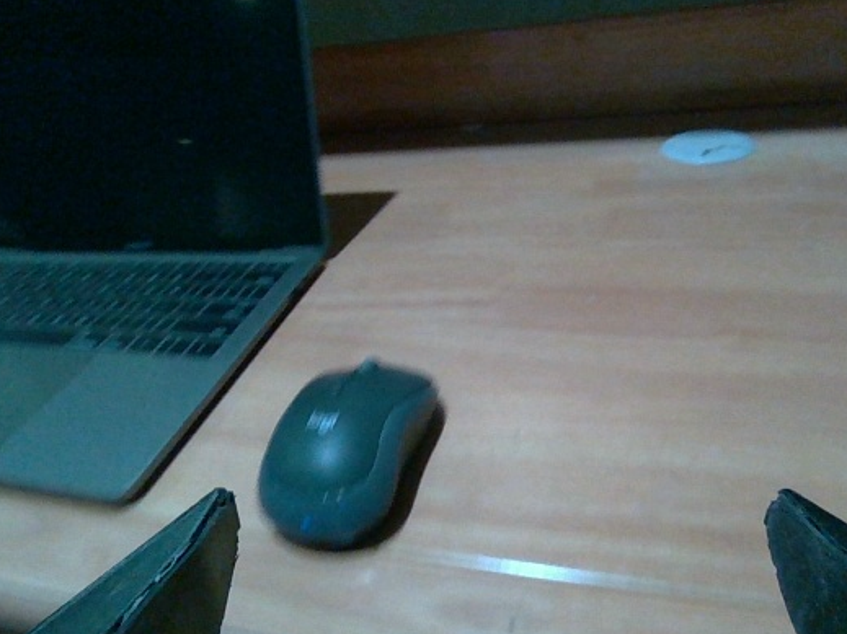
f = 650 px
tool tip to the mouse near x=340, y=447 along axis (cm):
11.2
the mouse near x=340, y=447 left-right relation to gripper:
left
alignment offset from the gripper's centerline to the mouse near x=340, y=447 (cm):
4.6 left / 7.1 down
